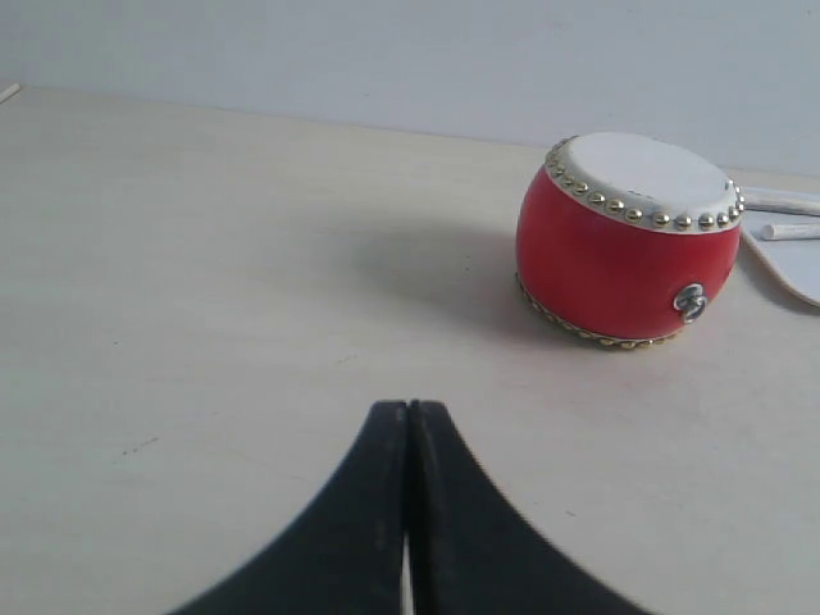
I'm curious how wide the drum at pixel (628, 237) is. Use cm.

13.1 centimeters

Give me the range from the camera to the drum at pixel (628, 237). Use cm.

35.5 centimeters

